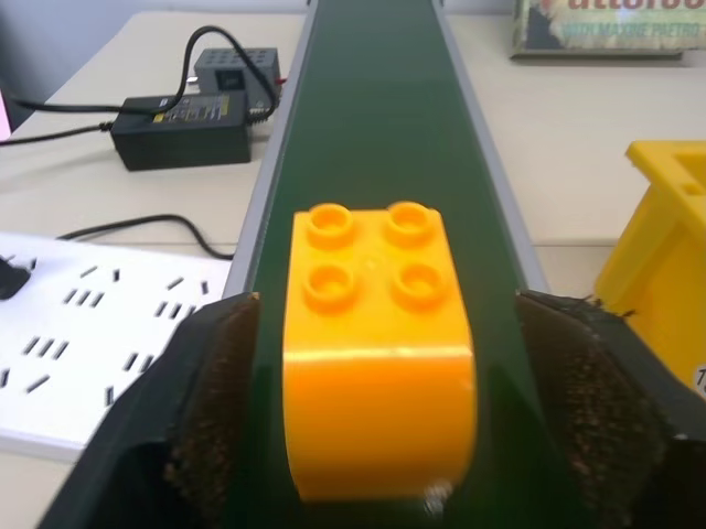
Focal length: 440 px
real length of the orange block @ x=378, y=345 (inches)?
I'd put the orange block @ x=378, y=345 at 2.4 inches.
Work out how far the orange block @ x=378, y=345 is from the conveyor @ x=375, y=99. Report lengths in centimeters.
~16.0 centimeters
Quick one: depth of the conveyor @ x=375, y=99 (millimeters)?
Roughly 207 millimeters.
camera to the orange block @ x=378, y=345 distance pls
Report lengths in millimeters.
Around 77 millimeters.
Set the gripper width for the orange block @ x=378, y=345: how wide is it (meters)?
Looks like 0.033 meters.
